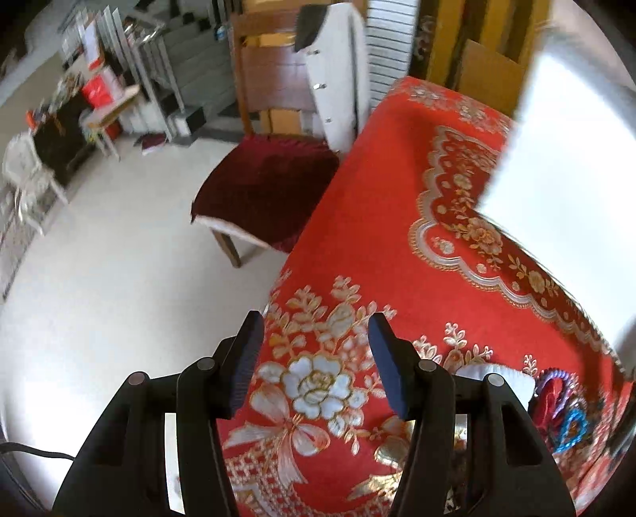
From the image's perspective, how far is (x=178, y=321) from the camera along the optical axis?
2.998 feet

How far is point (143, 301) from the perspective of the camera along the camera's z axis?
951mm

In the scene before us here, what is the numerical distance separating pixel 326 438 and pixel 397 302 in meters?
0.121

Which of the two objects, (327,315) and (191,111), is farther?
(191,111)

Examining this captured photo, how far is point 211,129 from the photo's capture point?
1612 millimetres

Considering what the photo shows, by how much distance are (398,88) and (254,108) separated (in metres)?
0.554

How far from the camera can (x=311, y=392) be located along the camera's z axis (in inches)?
6.33

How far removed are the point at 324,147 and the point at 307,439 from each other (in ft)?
2.662

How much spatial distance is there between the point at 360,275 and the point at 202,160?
1599 millimetres

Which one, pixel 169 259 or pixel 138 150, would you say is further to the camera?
pixel 138 150

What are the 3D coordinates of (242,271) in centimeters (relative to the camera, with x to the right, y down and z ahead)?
(-31.6, 4.8, 102.9)

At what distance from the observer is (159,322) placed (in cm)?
90.7

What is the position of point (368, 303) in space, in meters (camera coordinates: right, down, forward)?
(0.043, 0.035, 0.192)

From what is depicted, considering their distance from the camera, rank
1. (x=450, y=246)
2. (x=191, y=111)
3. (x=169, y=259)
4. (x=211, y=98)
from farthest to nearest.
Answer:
(x=211, y=98) > (x=191, y=111) > (x=169, y=259) > (x=450, y=246)

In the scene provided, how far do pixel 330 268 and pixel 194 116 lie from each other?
2007mm

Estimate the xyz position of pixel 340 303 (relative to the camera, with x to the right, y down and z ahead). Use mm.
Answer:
(20, 34, 193)

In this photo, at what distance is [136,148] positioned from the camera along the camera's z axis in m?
1.607

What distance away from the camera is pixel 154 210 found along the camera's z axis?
1.223m

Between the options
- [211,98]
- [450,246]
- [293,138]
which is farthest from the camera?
[211,98]

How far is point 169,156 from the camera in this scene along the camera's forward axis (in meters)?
1.483

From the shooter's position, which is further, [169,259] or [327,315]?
[169,259]

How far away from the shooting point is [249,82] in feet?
2.167

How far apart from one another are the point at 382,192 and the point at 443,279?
0.110 metres
